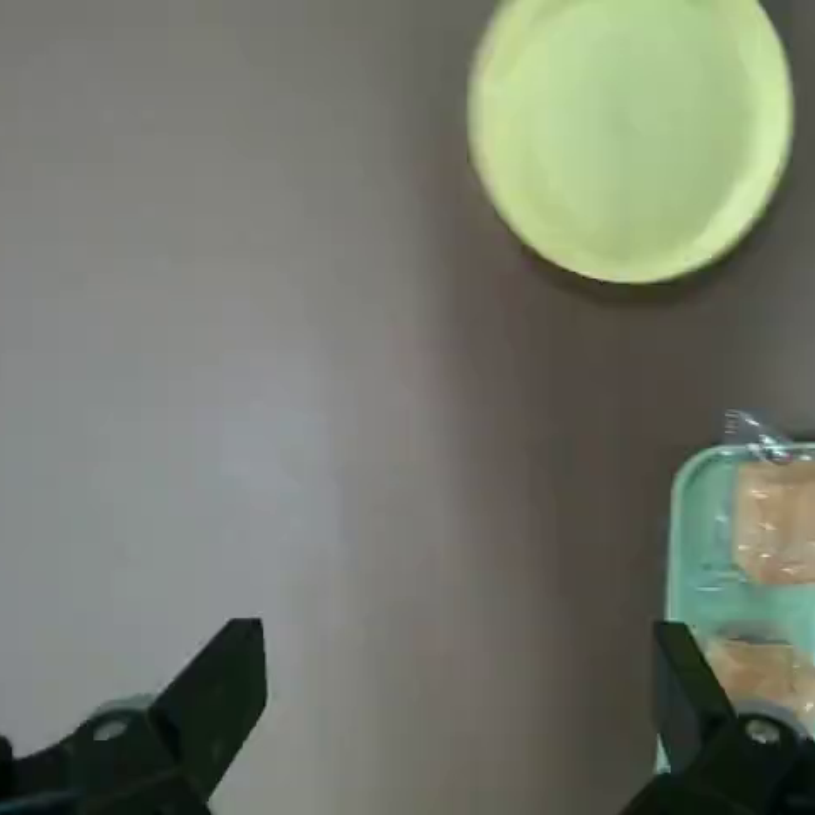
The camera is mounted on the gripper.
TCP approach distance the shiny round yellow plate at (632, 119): 26 centimeters.
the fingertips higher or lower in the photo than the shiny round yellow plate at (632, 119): Lower.
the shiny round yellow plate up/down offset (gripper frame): 19 centimeters up.
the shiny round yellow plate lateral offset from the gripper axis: 8 centimeters to the right.
